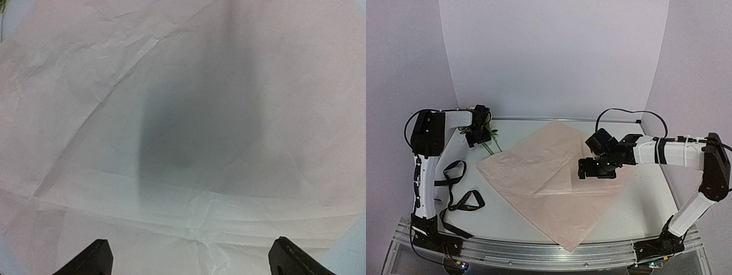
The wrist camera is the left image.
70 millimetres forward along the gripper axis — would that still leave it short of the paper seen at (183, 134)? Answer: Yep
